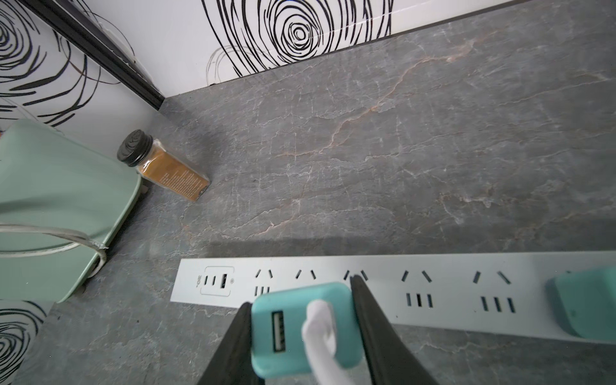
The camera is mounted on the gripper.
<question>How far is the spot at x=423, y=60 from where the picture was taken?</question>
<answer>The spot at x=423, y=60 sits about 264 mm away.</answer>
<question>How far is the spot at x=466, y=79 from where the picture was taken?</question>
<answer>The spot at x=466, y=79 sits about 230 mm away.</answer>
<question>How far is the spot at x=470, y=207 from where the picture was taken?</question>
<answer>The spot at x=470, y=207 sits about 184 mm away.</answer>
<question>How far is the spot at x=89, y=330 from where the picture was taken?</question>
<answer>The spot at x=89, y=330 sits about 284 mm away.</answer>
